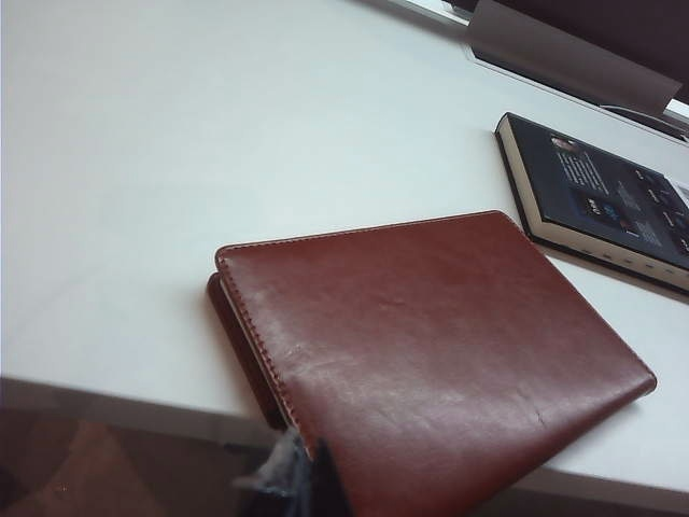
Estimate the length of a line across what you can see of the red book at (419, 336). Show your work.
Physical size ~ 14.8 cm
Opposite edges: (349, 231), (516, 481)
Apparent size = sqrt((516 - 349)**2 + (481 - 231)**2) = 301 px
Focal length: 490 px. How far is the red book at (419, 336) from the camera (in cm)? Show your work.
Depth = focal length * physical size / apparent size = 490 * 14.8 / 301 = 24.1 cm
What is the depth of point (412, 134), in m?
0.440
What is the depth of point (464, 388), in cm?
22.8
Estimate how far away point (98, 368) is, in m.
0.196
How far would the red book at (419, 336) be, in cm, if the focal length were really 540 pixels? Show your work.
Depth = focal length * physical size / apparent size = 540 * 14.8 / 301 = 26.6 cm
